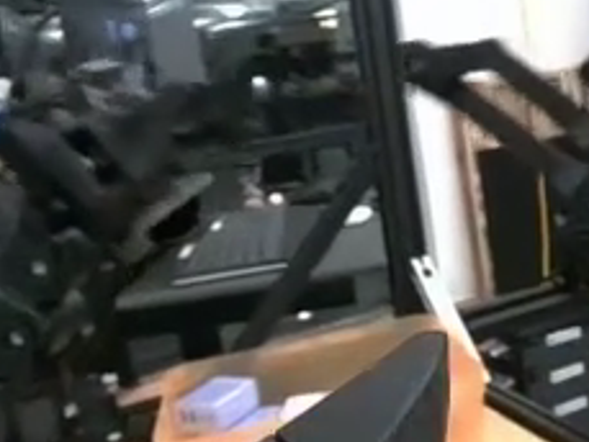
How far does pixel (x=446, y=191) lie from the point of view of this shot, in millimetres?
3808 mm.

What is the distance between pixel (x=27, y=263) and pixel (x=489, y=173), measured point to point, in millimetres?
3119 mm.

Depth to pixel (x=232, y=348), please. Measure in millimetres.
831 mm.

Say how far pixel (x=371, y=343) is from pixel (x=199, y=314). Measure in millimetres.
347 mm.

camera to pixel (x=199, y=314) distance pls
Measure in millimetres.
1122 mm.

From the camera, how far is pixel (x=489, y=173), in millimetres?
3664 mm.

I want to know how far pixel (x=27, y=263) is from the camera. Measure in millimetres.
750 mm.

